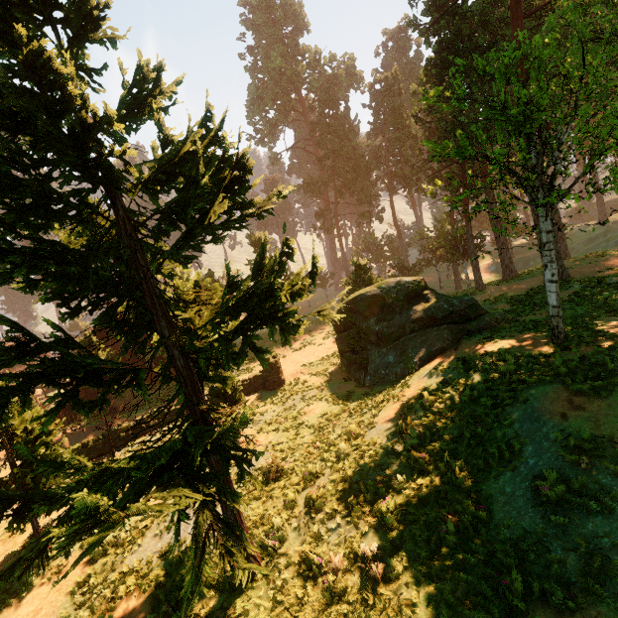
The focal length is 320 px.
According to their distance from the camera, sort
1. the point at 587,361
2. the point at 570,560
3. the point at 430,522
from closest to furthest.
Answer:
the point at 570,560 → the point at 430,522 → the point at 587,361

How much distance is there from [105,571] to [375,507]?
788cm

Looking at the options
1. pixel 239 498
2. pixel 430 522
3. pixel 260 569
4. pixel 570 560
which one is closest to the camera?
pixel 260 569

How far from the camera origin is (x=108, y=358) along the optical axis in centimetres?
2203

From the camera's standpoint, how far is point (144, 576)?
28.5 ft

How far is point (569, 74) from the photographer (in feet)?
29.2

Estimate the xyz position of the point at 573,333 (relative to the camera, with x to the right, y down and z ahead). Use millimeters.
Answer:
(9985, 936, 12041)

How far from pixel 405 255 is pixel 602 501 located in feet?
138

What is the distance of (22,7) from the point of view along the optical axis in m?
5.33

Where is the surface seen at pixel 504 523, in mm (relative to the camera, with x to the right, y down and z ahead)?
(4189, 4598, 6886)

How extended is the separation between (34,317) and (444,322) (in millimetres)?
90628

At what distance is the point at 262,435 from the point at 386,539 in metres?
8.16

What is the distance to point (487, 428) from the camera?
30.7 feet

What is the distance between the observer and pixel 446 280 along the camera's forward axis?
4876cm

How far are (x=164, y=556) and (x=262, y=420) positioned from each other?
775 centimetres

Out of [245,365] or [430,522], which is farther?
[245,365]

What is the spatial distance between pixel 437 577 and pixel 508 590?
4.35ft

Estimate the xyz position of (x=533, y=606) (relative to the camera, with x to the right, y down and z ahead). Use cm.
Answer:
(384, 510, 551)

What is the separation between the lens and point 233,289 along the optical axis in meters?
6.22

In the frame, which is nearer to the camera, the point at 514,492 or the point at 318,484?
the point at 514,492

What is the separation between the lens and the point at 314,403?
55.2 ft

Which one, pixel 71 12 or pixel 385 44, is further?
pixel 385 44

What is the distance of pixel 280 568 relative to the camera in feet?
26.4
